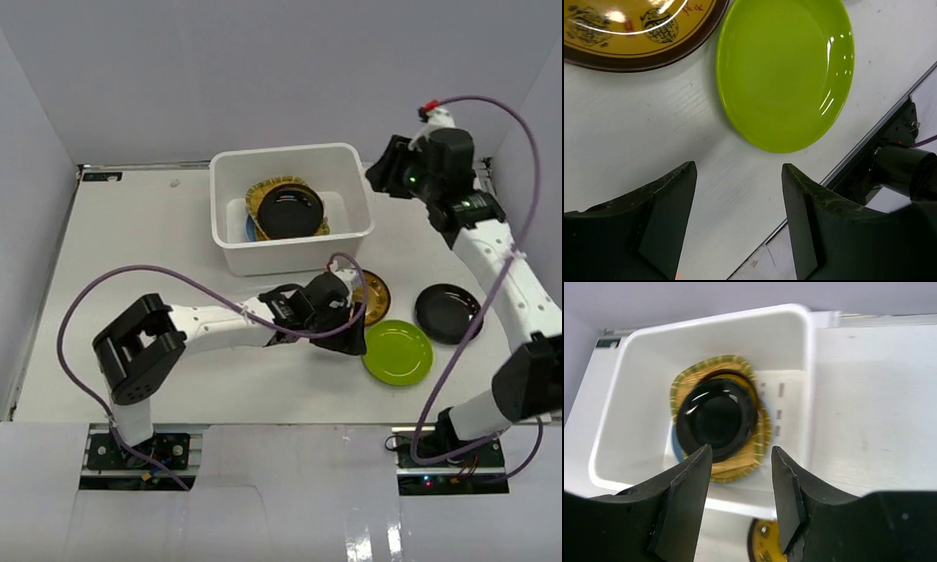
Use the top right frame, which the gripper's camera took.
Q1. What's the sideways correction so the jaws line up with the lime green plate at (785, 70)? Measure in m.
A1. Right 0.041 m.

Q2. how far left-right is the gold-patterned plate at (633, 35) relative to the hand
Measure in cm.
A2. Left 6.5 cm.

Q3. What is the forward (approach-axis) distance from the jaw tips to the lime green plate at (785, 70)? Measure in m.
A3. Approx. 0.102 m.

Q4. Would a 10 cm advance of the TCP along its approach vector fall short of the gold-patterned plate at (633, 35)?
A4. No.

